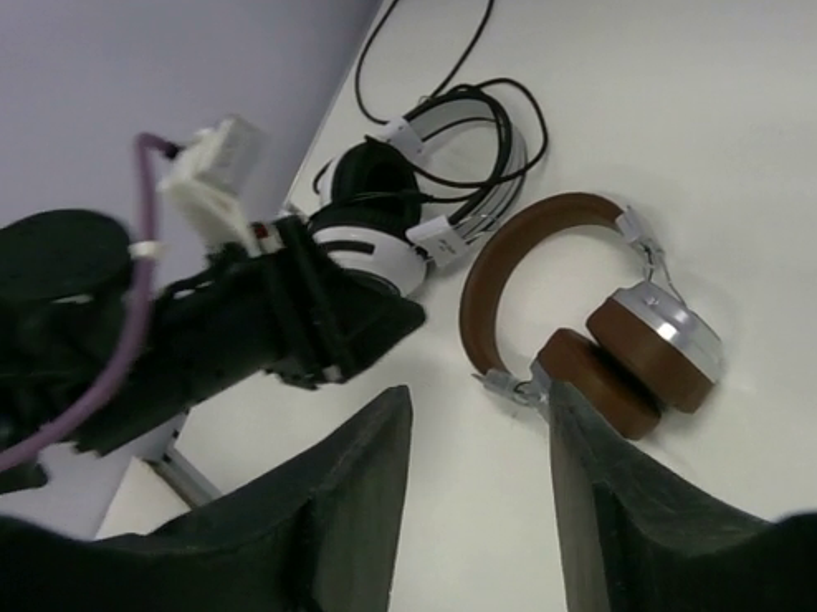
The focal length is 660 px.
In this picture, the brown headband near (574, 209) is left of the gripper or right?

right

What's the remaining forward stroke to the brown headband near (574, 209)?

27.6 centimetres

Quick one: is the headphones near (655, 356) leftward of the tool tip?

no

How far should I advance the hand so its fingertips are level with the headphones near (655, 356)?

12.2 centimetres

